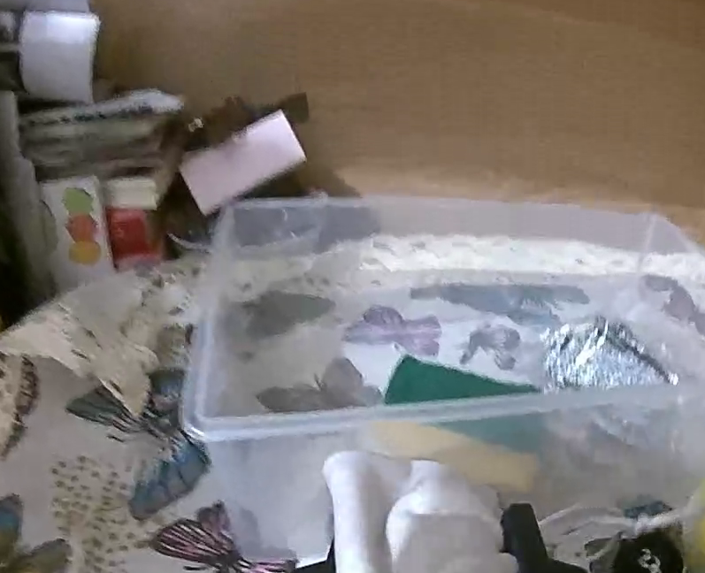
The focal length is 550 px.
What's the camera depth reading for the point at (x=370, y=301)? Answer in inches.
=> 13.0
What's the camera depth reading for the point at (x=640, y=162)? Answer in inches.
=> 17.9
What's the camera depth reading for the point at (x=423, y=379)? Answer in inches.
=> 8.6
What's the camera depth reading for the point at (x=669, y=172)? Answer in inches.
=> 18.2
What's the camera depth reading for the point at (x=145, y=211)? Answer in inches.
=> 11.5
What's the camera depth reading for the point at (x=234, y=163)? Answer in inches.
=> 12.7
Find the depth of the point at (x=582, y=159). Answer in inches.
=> 17.6
